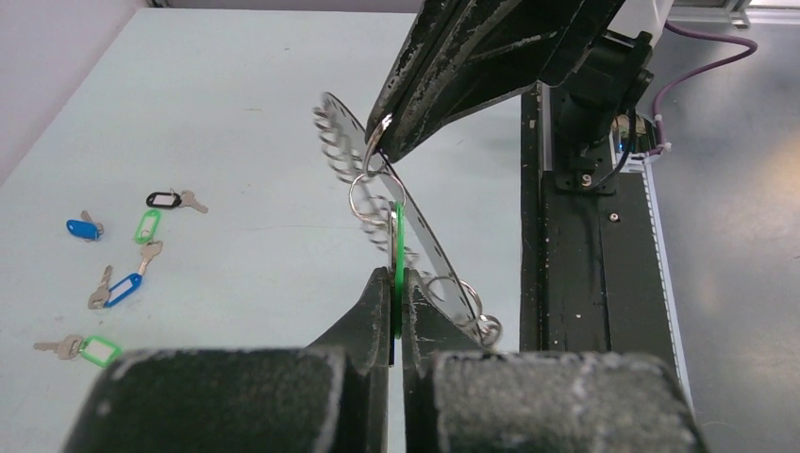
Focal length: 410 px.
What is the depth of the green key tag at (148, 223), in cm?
52.9
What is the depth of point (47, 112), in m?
0.61
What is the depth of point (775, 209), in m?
0.46
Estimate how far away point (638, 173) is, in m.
0.49
